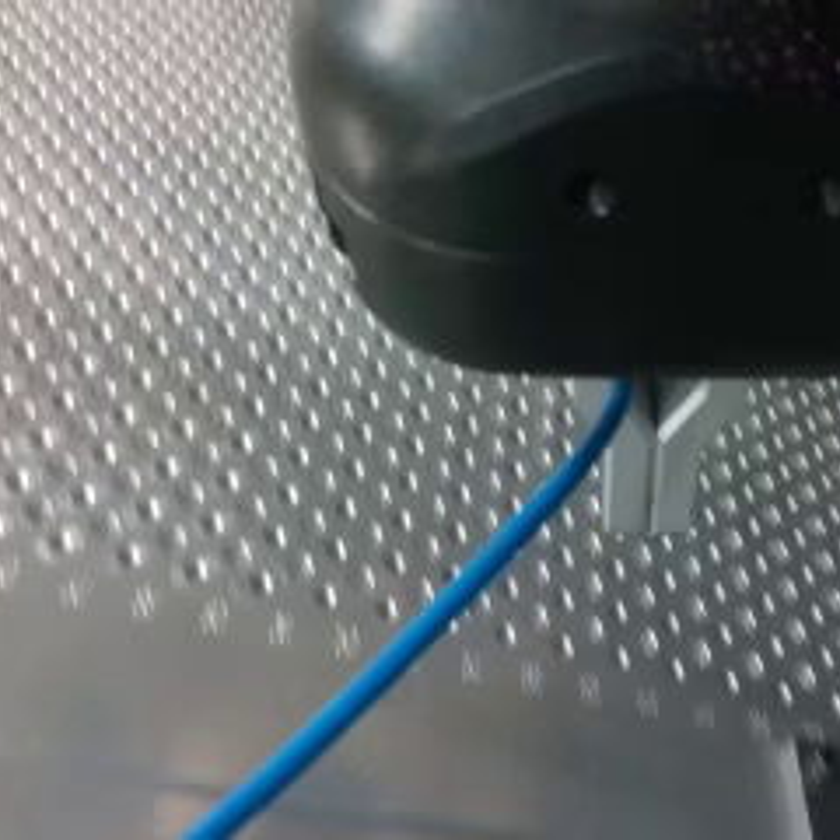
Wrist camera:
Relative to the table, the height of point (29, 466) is 0.0 cm.
